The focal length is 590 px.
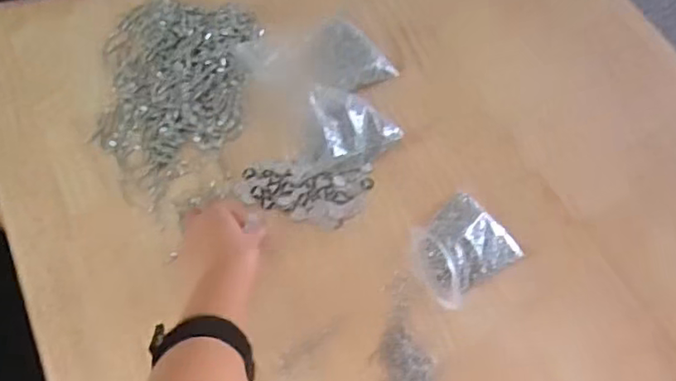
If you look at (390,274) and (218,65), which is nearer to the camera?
(390,274)

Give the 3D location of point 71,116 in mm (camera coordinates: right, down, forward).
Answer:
(-291, -81, 651)

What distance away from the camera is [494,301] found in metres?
0.587

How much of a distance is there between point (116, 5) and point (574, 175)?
583mm

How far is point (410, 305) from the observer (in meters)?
0.573

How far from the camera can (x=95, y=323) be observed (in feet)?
1.819

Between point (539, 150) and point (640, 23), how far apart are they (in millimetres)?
264

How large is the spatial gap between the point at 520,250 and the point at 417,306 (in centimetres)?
12.6

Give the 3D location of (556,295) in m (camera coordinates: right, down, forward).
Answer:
(0.218, 0.105, 0.591)

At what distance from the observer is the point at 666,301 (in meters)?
0.597

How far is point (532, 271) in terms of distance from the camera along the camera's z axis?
601 millimetres

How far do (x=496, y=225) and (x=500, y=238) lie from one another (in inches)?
0.60

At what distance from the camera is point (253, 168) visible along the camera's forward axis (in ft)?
2.085

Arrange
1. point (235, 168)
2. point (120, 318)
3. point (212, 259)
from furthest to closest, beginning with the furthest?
point (235, 168)
point (120, 318)
point (212, 259)

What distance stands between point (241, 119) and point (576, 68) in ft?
1.407

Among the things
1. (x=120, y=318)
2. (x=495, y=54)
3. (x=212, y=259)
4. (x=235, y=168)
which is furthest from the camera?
(x=495, y=54)

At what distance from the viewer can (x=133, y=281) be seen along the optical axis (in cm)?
57.4

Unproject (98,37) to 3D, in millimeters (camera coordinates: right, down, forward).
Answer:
(-284, -182, 709)

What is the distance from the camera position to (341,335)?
561 mm

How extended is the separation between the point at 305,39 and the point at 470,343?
385 mm

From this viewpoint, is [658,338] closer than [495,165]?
Yes

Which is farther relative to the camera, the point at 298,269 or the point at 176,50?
the point at 176,50

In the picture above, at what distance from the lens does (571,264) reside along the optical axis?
606 mm
